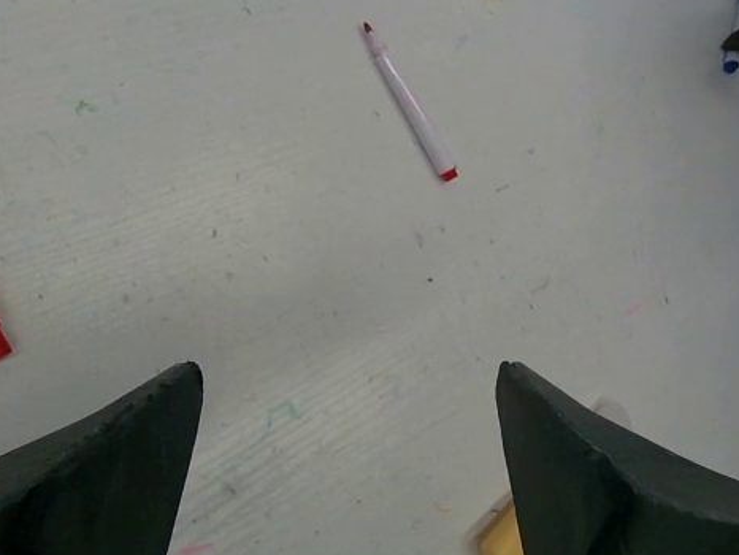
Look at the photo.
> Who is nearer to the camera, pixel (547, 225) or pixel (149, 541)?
Pixel (149, 541).
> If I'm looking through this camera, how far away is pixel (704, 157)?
422 mm.
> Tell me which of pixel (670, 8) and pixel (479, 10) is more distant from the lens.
Pixel (670, 8).
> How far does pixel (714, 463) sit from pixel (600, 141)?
218 mm.
